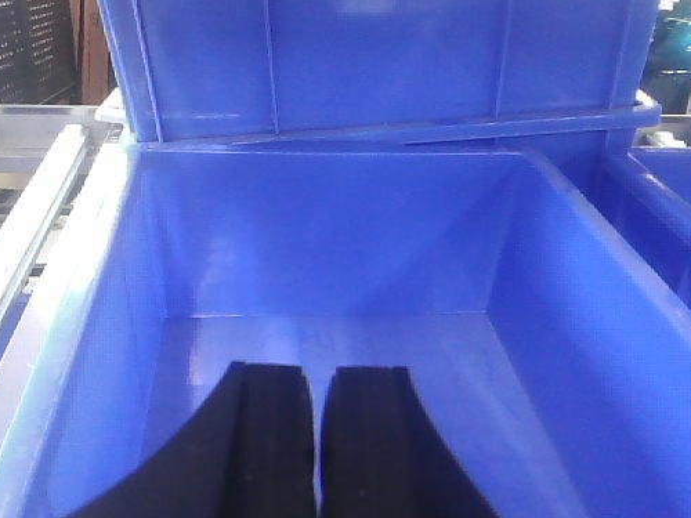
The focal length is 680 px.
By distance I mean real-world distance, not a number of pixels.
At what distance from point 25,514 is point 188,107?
373 mm

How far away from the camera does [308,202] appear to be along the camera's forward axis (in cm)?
58.3

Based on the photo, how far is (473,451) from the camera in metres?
0.523

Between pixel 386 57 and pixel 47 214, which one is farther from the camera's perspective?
pixel 47 214

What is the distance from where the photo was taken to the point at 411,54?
0.557m

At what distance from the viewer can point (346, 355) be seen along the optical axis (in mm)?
601

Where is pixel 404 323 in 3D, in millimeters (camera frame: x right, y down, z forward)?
(55, 61, 644)

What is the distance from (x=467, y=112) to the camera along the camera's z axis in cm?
59.1

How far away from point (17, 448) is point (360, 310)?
397 mm

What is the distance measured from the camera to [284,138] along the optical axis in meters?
0.577

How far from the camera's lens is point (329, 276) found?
2.040 feet

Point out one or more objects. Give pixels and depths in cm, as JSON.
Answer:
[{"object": "blue bin", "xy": [561, 368], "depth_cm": 51.9}]

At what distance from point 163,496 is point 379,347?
0.542 meters

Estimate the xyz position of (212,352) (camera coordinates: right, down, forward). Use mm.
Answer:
(-115, 82, 588)

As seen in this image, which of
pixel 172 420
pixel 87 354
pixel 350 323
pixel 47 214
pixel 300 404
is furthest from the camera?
pixel 47 214

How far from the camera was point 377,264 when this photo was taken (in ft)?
2.040

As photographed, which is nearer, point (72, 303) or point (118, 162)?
point (72, 303)

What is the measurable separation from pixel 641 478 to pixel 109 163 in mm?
429
